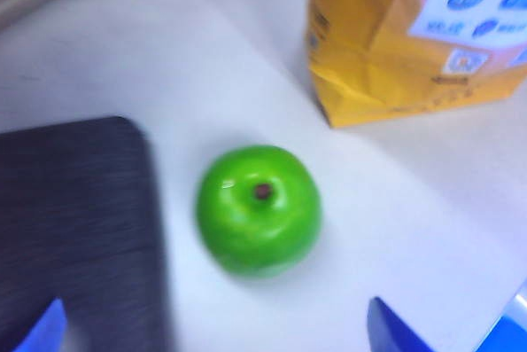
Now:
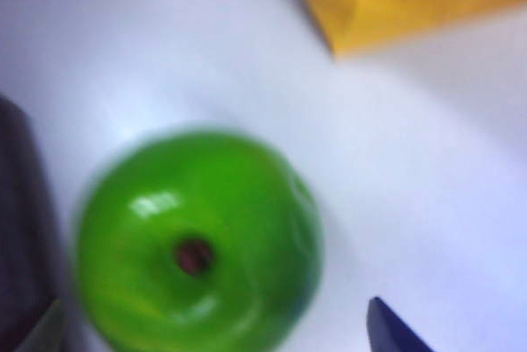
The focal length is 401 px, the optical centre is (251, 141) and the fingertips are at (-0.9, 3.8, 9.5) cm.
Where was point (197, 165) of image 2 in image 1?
[265, 154]
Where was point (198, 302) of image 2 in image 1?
[265, 210]
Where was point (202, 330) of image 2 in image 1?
[266, 223]
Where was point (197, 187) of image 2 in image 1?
[265, 162]
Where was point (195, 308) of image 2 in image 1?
[263, 212]
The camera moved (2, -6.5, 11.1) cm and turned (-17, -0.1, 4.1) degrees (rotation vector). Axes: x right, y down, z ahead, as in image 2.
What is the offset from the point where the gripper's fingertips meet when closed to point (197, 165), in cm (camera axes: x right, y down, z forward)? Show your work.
Same point in image 1: (265, 154)
Lens distortion: small
Corrected for the turn = (265, 154) rotated by (17, 0.1, -4.1) degrees = (263, 31)
Disparity in y = 31 − 165 = -134 px
Pixels from centre = 31 − 141 = -110 px
Depth = (focal length × move down − pixels from centre × move ahead) / disparity = (401 × (-6.5) − (-110) × 11.1) / (-134) = (-2606.5 − (-1221)) / (-134) = -1385.5 / (-134) = 10.3 cm
Right of the camera = (x − centre x) × depth / focal length = (197 − 251) × 10.3 / 401 = -1.4 cm
Down from the camera = (y − centre y) × depth / focal length = (165 − 141) × 10.3 / 401 = 0.6 cm
From the fingertips = (right, down, depth) − fingertips = (-1.4, 0.6, 10.3) − (-0.9, 3.8, 9.5) = (-0.5, -3.2, 0.8) cm
If I closed now, would that point be between the fingertips? no
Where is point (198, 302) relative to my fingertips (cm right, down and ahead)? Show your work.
Same point in image 1: (265, 210)
Lens distortion: small
Corrected for the turn = (265, 210) rotated by (17, 0.1, -4.1) degrees = (266, 89)
Disparity in y = 89 − 302 = -213 px
Pixels from centre = 89 − 141 = -52 px
Depth = (focal length × move down − pixels from centre × move ahead) / disparity = (401 × (-6.5) − (-52) × 11.1) / (-213) = (-2606.5 − (-577.2)) / (-213) = -2029.3 / (-213) = 9.5 cm
Right of the camera = (x − centre x) × depth / focal length = (198 − 251) × 9.5 / 401 = -1.3 cm
Down from the camera = (y − centre y) × depth / focal length = (302 − 141) × 9.5 / 401 = 3.8 cm
From the fingertips = (right, down, depth) − fingertips = (-1.3, 3.8, 9.5) − (-0.9, 3.8, 9.5) = (-0.4, 0.0, 0.0) cm
If I closed now, would that point be between the fingertips? yes
